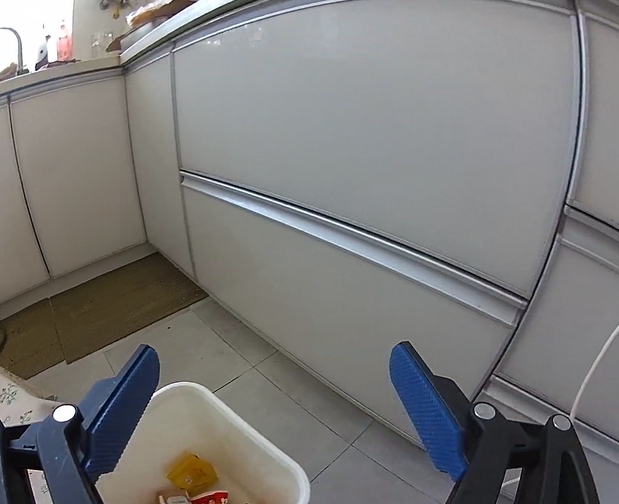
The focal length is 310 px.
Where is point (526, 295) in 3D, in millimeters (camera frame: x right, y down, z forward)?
(228, 41, 264)

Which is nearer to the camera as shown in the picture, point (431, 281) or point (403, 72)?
point (403, 72)

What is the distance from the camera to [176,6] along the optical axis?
0.60 meters

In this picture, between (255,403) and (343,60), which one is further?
(255,403)

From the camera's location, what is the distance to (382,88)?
0.30 meters

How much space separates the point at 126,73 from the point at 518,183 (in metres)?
1.05

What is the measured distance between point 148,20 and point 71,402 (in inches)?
41.07

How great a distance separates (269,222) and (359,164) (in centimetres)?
20.5

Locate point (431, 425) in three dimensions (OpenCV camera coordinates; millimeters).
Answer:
(37, 50, 76)

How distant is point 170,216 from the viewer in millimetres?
806

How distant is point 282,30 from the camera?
35.0 centimetres

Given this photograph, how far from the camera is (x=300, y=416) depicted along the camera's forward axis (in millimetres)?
576

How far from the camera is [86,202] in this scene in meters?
0.82

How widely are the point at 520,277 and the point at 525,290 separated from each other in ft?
0.05

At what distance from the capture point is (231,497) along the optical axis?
0.38 m

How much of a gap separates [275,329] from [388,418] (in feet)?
0.94

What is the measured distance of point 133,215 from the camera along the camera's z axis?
971 mm

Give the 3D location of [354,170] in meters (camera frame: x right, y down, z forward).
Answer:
(0.056, -0.099, 0.367)

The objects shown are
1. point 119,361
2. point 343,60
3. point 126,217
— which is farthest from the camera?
point 126,217

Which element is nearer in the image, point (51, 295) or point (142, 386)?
point (142, 386)

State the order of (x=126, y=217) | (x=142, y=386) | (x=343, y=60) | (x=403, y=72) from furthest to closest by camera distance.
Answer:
(x=126, y=217) > (x=343, y=60) > (x=403, y=72) > (x=142, y=386)

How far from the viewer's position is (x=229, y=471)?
1.280 ft

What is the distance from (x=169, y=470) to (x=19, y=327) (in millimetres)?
813
